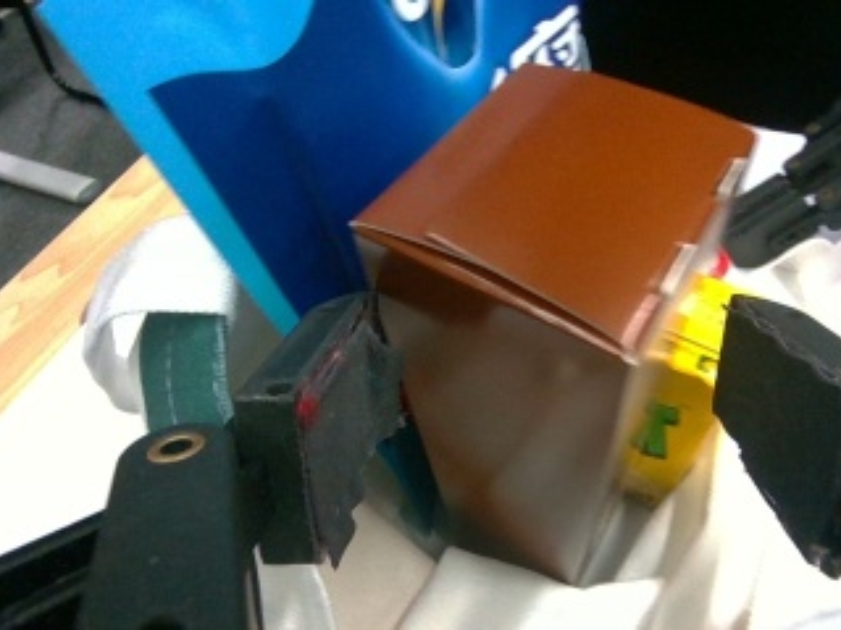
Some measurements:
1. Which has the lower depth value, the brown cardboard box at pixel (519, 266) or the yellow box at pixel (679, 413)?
I'd say the brown cardboard box.
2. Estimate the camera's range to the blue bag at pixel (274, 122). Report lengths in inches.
Close to 3.8 inches.
